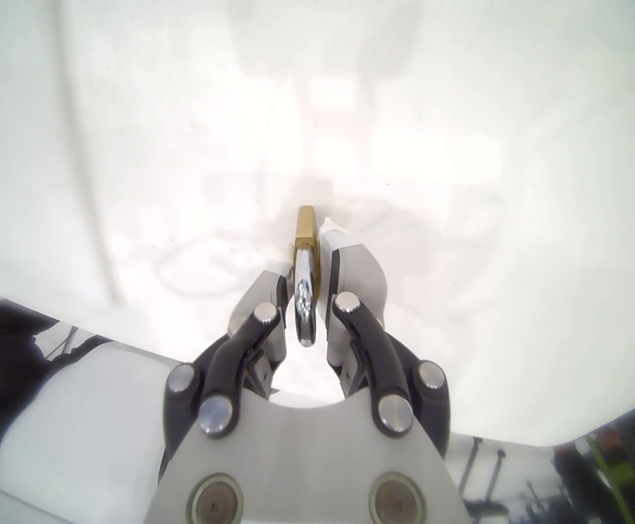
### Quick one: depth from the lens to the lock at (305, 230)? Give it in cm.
approx. 10.4 centimetres

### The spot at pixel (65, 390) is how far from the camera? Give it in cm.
approx. 26.3 centimetres

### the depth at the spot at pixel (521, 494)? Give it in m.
approx. 2.271 metres

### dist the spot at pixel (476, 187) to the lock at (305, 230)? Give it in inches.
approx. 3.3 inches

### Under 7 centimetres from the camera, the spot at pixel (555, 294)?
no

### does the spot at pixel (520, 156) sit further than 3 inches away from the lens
yes

